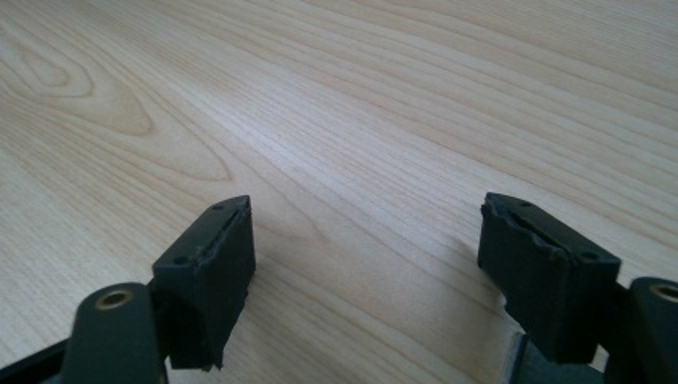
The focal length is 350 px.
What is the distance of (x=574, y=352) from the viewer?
6.4 centimetres

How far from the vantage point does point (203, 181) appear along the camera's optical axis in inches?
4.73

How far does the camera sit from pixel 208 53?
0.153 meters

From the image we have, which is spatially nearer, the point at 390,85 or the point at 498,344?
the point at 498,344

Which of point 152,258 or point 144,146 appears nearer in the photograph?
point 152,258

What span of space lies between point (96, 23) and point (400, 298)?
0.604 ft

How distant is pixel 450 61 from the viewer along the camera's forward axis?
0.498 ft

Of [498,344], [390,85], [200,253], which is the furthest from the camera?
[390,85]

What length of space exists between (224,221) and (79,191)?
0.253 feet

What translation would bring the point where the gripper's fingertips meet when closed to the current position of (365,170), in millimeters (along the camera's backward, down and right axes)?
(-11, -14, 1)

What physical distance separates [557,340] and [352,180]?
74mm

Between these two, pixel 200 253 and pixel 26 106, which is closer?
pixel 200 253

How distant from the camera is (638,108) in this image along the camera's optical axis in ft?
0.456

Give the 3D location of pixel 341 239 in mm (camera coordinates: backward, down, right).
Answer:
(-110, 15, 1)

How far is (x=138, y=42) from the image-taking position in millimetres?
157

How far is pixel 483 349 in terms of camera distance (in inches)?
3.71

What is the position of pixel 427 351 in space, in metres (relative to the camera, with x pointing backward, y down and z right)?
(-0.094, 0.043, 0.024)

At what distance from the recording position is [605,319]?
0.061m

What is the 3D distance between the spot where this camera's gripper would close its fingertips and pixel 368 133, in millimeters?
34

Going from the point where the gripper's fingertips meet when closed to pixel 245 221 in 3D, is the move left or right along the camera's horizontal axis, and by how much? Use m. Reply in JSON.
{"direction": "left", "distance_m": 0.031}

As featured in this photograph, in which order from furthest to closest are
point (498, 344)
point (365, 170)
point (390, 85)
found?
1. point (390, 85)
2. point (365, 170)
3. point (498, 344)

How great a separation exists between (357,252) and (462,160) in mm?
52

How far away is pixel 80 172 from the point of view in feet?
0.399

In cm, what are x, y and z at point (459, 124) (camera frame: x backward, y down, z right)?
(-13.4, -2.6, 4.7)

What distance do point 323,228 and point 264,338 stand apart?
0.120 feet

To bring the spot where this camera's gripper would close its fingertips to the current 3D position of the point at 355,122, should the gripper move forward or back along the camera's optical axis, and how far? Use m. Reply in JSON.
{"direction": "forward", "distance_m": 0.021}

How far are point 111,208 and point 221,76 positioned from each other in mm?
68
